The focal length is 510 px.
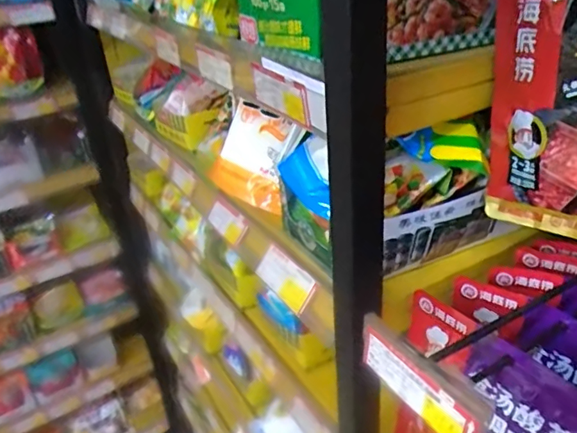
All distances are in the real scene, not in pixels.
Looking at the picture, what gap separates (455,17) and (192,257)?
2.126 ft

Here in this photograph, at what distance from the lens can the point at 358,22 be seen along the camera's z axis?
0.31 metres

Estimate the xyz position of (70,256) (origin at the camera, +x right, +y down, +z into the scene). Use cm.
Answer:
(-60.0, 11.0, 141.2)

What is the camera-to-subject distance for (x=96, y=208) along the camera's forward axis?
1.43 metres

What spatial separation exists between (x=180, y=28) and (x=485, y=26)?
0.36 meters

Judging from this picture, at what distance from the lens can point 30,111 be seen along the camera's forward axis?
4.243 ft

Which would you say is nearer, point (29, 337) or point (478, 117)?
point (478, 117)

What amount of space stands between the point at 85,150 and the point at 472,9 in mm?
1209

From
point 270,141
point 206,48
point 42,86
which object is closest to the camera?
point 206,48

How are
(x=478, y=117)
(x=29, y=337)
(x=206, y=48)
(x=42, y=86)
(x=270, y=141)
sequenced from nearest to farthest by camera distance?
(x=478, y=117), (x=206, y=48), (x=270, y=141), (x=42, y=86), (x=29, y=337)

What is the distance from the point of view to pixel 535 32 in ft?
1.19

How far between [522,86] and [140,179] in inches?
36.70

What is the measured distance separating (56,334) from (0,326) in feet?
0.51

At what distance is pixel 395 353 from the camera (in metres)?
0.34

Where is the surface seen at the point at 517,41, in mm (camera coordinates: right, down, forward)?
(168, -128, 377)

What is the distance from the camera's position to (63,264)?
1.41 metres

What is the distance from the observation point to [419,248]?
1.534 ft

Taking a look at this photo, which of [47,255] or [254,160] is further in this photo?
[47,255]

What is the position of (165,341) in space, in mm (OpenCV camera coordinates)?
(-357, 360, 1484)

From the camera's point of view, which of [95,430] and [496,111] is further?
[95,430]

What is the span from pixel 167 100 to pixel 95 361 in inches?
39.28

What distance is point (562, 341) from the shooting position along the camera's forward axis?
417mm

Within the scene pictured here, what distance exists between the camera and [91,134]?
134.2 centimetres
